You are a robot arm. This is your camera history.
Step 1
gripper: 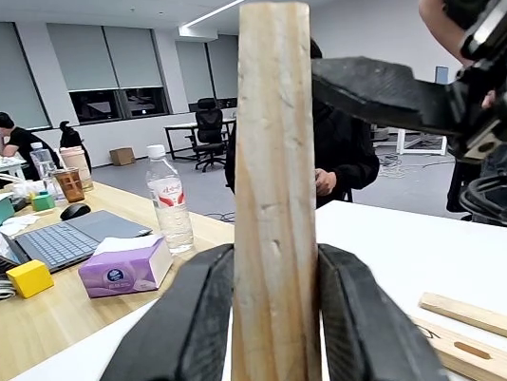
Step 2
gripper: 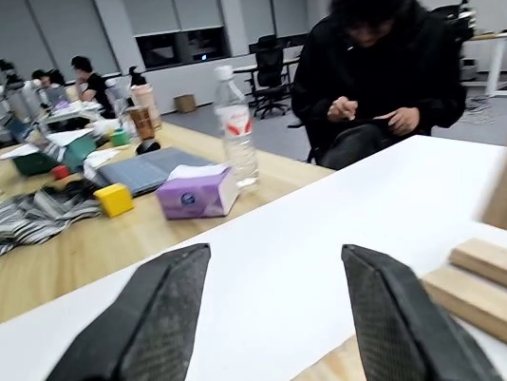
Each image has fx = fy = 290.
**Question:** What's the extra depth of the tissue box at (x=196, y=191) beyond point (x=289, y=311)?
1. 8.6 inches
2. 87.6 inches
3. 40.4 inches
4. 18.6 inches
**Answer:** 1

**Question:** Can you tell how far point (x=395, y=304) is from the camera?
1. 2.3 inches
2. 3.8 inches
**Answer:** 1

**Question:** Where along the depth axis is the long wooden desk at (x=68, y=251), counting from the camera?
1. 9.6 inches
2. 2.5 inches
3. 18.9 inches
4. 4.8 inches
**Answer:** 3

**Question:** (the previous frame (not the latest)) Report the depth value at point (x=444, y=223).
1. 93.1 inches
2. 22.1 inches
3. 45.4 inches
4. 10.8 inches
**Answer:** 2

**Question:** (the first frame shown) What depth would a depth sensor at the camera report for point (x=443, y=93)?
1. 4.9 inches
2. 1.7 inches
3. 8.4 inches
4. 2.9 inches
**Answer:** 1

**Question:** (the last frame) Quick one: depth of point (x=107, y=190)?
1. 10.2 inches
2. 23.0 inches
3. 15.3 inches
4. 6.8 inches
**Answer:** 2

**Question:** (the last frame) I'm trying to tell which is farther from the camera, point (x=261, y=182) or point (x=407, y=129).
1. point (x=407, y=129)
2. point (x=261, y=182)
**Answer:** 1

